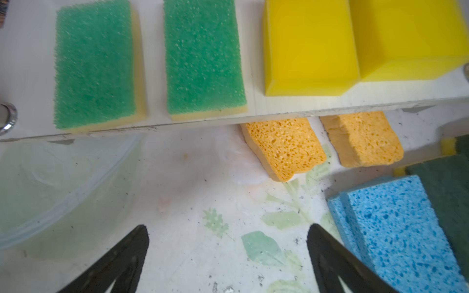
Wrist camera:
gripper-frame offset to the yellow sponge seen at (364, 138)? Roughly is fine.
Answer:
The move is 15cm to the right, 1cm up and 10cm forward.
Relative to the gripper's current aim, how far over and up or down is the green-topped sponge seen at (100, 81)? Roughly is fine.
Answer:
Translate 11cm to the left and 7cm up.
Which way should the end effector shift to line up with the blue sponge seen at (391, 230), left or right?
Answer:
It's right for the blue sponge seen at (391, 230).
Is my end effector aligned on the green sponge seen at (204, 74) inside 3.9cm?
Answer:
no
In gripper-forward terms, how far away is the green-topped sponge seen at (100, 81) from the tips? Roughly is fine.
Answer:
Estimated 9cm.
Would moving the gripper 6cm in its pointing direction leave it still before the green sponge seen at (204, 74)?
Answer:
yes
How far does the hand have to reach forward to get level with the blue sponge seen at (391, 230)? Roughly is fine.
Answer:
About 4cm, forward only.
